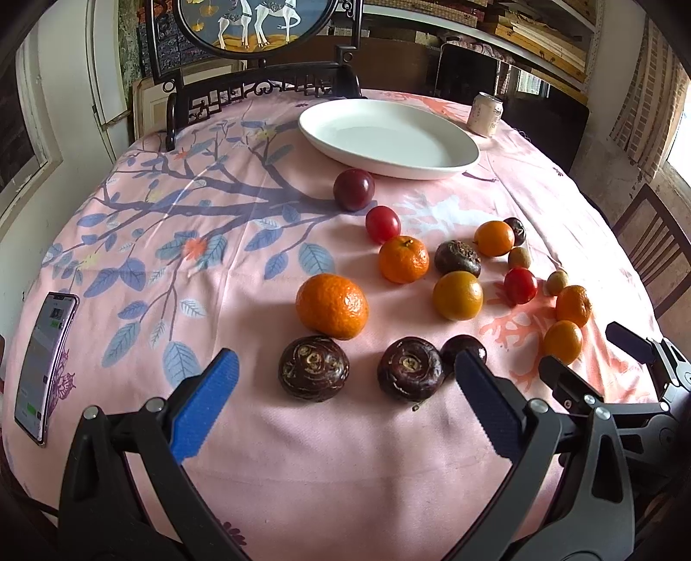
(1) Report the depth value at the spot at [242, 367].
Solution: approximately 15.3 cm
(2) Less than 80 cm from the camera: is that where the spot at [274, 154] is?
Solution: yes
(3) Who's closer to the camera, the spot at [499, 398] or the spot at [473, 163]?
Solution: the spot at [499, 398]
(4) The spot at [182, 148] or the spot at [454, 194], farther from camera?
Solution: the spot at [182, 148]
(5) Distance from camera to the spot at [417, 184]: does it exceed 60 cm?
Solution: no
